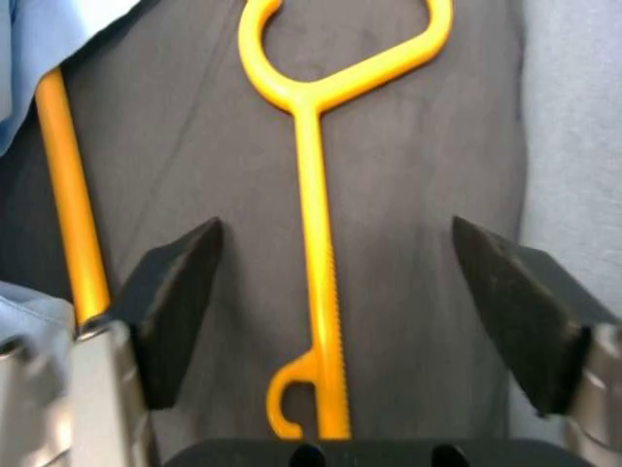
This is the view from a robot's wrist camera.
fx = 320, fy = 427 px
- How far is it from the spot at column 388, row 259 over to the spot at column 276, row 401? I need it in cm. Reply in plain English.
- About 6.4cm.
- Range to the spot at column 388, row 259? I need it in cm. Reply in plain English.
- The spot at column 388, row 259 sits about 13.7cm away.
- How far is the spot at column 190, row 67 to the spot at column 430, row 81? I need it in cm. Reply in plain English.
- About 11.3cm apart.
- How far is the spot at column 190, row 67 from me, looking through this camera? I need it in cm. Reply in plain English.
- It's about 14.8cm away.
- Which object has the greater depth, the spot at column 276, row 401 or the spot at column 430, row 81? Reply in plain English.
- The spot at column 430, row 81 is more distant.
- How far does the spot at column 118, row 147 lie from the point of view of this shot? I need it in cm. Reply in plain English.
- Close to 14.3cm.
